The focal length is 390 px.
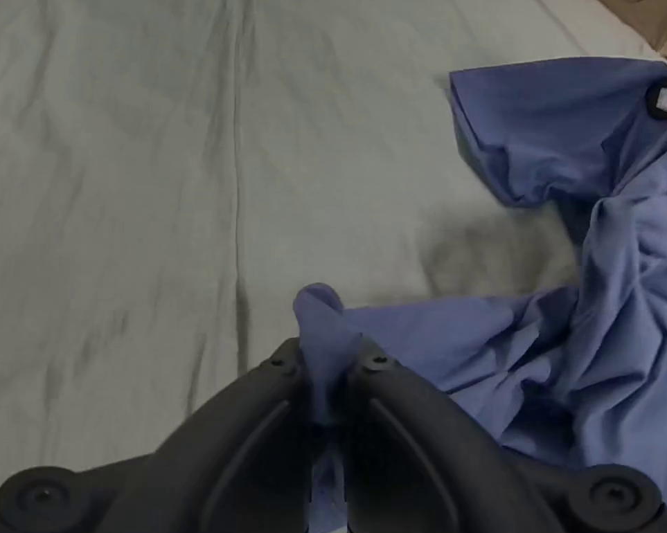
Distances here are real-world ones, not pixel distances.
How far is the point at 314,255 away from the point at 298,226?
23mm

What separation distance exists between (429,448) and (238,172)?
0.229 m

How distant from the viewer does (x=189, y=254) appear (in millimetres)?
228

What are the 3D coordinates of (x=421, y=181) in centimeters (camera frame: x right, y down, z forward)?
(6.6, -6.2, 28.3)

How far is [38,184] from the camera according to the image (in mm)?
224

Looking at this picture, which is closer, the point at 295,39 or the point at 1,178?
the point at 1,178

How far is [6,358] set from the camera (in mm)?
176

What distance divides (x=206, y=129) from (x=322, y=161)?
0.299ft

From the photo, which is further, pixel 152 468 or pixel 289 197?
pixel 289 197

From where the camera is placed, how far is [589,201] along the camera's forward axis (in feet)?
0.943

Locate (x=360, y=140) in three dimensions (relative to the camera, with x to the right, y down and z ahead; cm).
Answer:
(2.1, -9.6, 29.0)

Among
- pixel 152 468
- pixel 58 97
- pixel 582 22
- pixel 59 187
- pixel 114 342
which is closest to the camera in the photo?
pixel 152 468

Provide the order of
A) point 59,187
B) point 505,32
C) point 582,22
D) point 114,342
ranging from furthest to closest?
point 582,22, point 505,32, point 59,187, point 114,342

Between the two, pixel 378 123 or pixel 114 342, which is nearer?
pixel 114 342

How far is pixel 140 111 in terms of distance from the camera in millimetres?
266

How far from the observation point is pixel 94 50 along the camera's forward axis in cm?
28.8

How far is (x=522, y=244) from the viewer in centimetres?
27.4

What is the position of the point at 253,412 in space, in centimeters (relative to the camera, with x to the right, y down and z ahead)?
(-1.6, 3.2, 8.0)

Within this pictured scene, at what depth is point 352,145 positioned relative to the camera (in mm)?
287

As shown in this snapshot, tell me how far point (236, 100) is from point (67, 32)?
8.84 inches

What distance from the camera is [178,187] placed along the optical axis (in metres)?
0.245

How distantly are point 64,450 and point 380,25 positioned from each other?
0.465m

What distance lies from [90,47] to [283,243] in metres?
0.282
